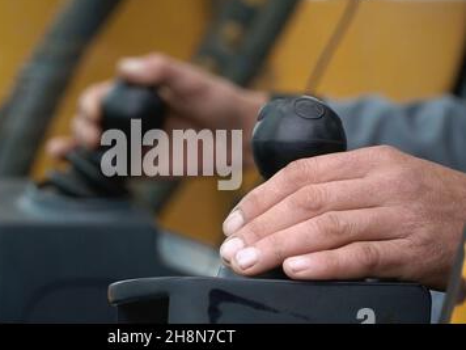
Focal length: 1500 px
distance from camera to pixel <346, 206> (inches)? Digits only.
29.5

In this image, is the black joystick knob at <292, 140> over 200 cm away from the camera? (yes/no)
No.

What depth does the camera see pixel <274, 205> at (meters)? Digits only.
0.751

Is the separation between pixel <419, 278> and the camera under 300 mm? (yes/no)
No.

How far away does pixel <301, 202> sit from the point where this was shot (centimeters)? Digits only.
74.6

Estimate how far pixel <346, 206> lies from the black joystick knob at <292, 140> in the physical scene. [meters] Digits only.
0.043

